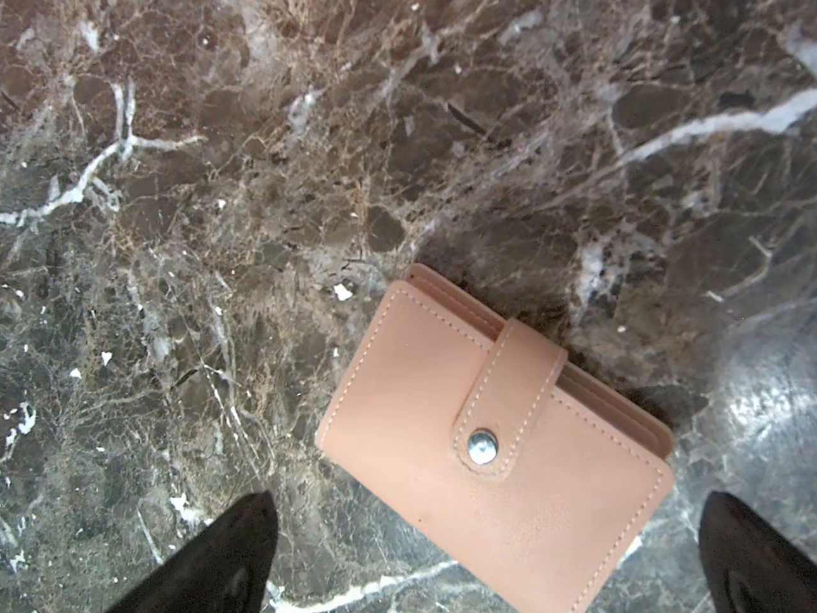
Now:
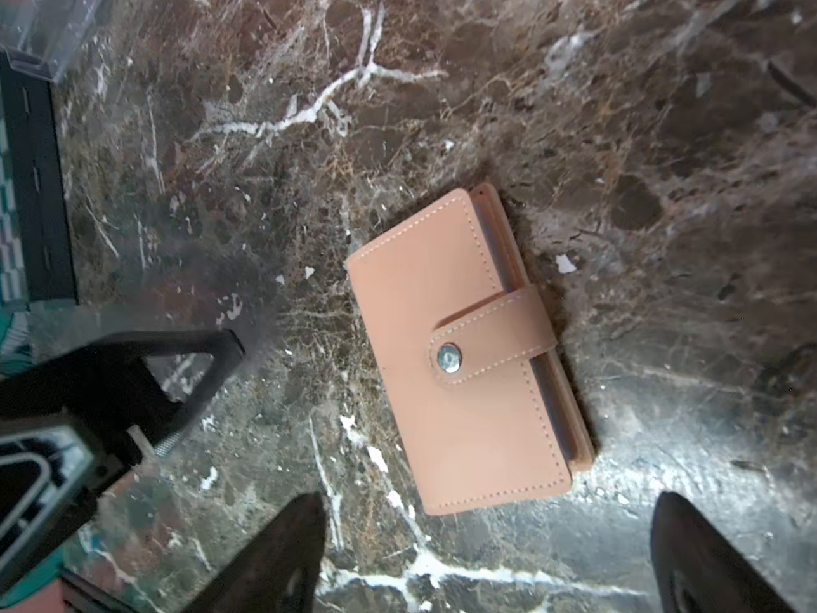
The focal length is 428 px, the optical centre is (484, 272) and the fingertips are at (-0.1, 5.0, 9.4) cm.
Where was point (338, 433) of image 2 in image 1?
[171, 517]
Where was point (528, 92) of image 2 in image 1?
[281, 146]
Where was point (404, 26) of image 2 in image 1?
[156, 97]
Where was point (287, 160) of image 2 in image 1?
[59, 246]
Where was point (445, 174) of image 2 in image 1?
[224, 231]
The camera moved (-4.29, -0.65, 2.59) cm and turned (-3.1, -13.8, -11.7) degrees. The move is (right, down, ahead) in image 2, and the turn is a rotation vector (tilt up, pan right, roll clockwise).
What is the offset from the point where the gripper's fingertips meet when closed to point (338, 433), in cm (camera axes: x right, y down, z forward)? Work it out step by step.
In image 1: (171, 517)
Lens distortion: small
With the camera's turn undone = (171, 517) rotated by (3.1, 13.8, 11.7) degrees = (280, 409)
Parallax in x = 280 - 338 = -58 px
Pixels from centre = 280 - 484 = -204 px
Depth = (focal length × move right - pixels from centre × move ahead) / parallax = (428 × (-4.29) - (-204) × 2.59) / (-58) = (-1836.12 - (-528.36)) / (-58) = -1307.76 / (-58) = 22.5 cm
Right of the camera ≈ -7.7 cm
Down from the camera ≈ 7.9 cm
From the fingertips = (right, down, depth) - fingertips = (-7.7, 7.9, 22.5) - (-0.1, 5.0, 9.4) = (-7.6, 2.9, 13.1) cm
Between the fingers? no
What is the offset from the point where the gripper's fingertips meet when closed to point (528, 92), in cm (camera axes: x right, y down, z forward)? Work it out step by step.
In image 1: (281, 146)
Lens distortion: small
With the camera's turn undone = (281, 146) rotated by (3.1, 13.8, 11.7) degrees = (423, 104)
Parallax in x = 423 - 528 = -105 px
Pixels from centre = 423 - 484 = -61 px
Depth = (focal length × move right - pixels from centre × move ahead) / parallax = (428 × (-4.29) - (-61) × 2.59) / (-105) = (-1836.12 - (-157.99)) / (-105) = -1678.13 / (-105) = 16.0 cm
Right of the camera ≈ 1.7 cm
Down from the camera ≈ -6.3 cm
From the fingertips = (right, down, depth) - fingertips = (1.7, -6.3, 16.0) - (-0.1, 5.0, 9.4) = (1.8, -11.3, 6.6) cm
Between the fingers? no
